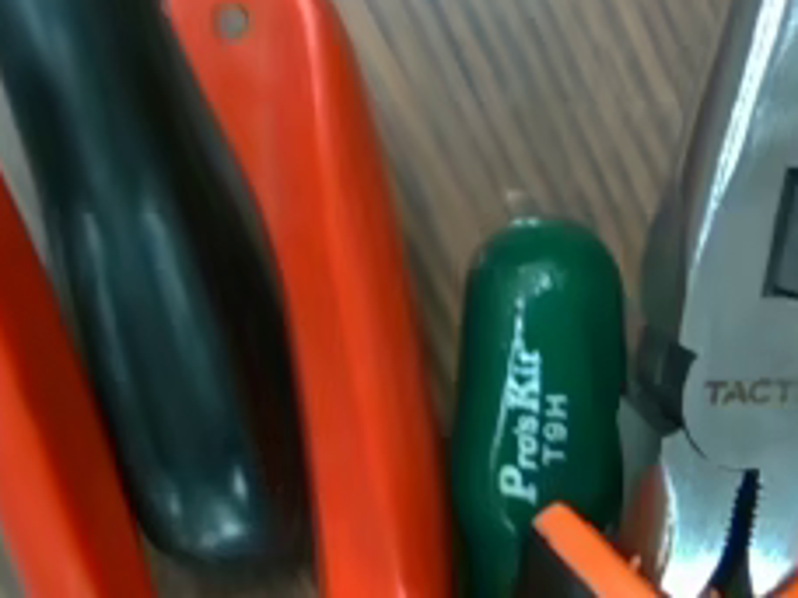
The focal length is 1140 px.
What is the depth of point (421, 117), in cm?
12.6
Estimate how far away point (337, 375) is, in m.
0.11
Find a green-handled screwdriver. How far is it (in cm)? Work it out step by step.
Location: (544, 302)
Edge pixels: (449, 447), (617, 452)
Span in pixels = √((617 − 449)² + (452 − 447)²) = 168 px
True span ≈ 1.7 cm
Depth = focal length × true span / span in pixels = 1140 × 1.7 / 168 = 11.5 cm
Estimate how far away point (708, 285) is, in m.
0.10
